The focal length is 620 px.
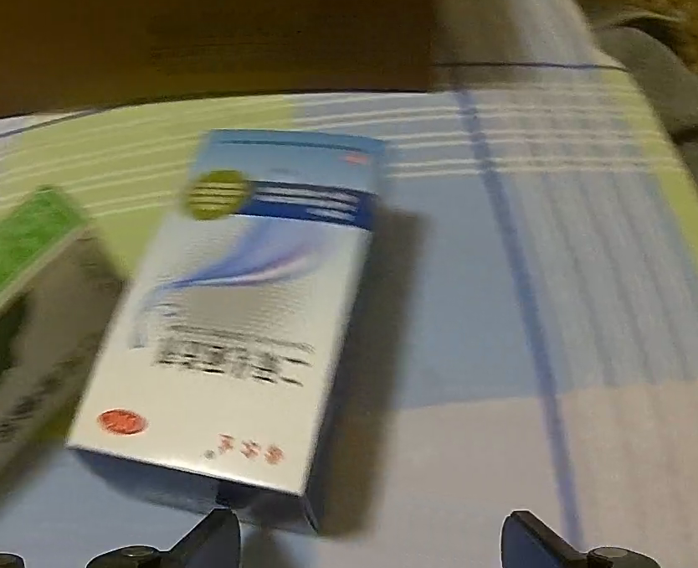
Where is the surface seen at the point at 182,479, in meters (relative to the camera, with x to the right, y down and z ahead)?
(-0.042, 0.048, 0.147)

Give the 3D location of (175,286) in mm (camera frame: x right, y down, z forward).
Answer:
(-48, 0, 170)

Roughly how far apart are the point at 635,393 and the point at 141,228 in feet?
0.629

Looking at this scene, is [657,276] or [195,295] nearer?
[195,295]

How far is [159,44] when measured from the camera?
0.847 feet

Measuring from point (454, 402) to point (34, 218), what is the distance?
0.140 meters

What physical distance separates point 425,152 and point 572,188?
6.1cm

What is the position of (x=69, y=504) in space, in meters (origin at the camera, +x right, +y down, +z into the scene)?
(-0.089, 0.067, 0.175)

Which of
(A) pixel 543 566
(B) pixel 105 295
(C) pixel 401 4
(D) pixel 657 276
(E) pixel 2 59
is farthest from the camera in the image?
(E) pixel 2 59

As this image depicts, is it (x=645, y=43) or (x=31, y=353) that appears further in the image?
(x=645, y=43)

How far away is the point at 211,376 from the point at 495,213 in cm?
13.0

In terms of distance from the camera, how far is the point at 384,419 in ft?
0.612

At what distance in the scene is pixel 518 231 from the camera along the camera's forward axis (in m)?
0.226

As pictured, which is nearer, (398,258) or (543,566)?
(543,566)

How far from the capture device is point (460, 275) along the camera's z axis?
21.6cm

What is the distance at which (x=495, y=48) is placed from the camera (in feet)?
0.973

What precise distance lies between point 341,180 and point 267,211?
0.025m

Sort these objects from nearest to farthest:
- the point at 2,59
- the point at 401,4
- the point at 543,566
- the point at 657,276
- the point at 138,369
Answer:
the point at 543,566
the point at 138,369
the point at 657,276
the point at 401,4
the point at 2,59

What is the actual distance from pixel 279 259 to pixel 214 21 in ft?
0.446

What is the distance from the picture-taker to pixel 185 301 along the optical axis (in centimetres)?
16.7

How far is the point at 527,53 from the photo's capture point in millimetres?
294

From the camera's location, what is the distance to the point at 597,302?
8.09 inches

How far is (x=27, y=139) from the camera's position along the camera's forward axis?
284mm
